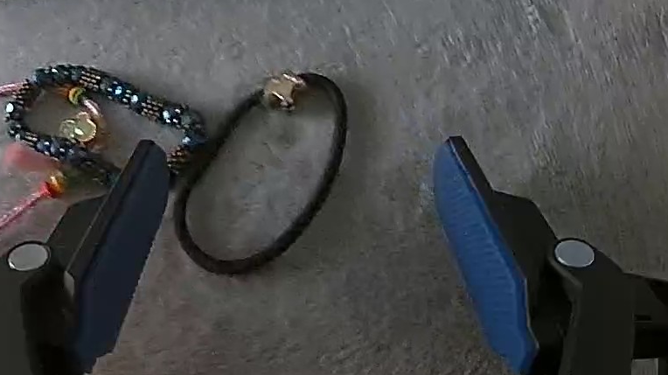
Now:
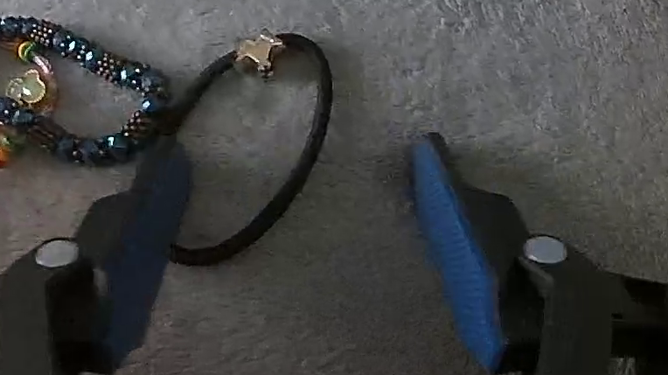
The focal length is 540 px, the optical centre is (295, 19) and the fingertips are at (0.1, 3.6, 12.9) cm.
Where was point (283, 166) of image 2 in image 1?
[305, 188]
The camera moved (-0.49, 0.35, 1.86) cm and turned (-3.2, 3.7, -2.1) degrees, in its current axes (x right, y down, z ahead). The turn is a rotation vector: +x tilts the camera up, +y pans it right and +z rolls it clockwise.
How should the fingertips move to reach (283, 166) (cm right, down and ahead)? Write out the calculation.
Match in image 1: (305, 188)
Lens distortion: small
With the camera's turn undone = (305, 188) rotated by (3.2, -3.7, 2.1) degrees = (265, 155)
Shift in x = 265 - 283 = -18 px
Pixels from centre = 265 - 295 = -30 px
Depth = (focal length * move right - pixels from centre * move ahead) / shift = (540 * (-0.49) - (-30) * 1.86) / (-18) = (-264.6 - (-55.8)) / (-18) = -208.8 / (-18) = 11.6 cm
Right of the camera = (x - centre x) * depth / focal length = (283 - 295) * 11.6 / 540 = -0.3 cm
Down from the camera = (y - centre y) * depth / focal length = (166 - 19) * 11.6 / 540 = 3.2 cm
Offset = (right, down, depth) - fingertips = (-0.3, 3.2, 11.6) - (0.1, 3.6, 12.9) = (-0.4, -0.4, -1.3) cm
Between the fingers? yes
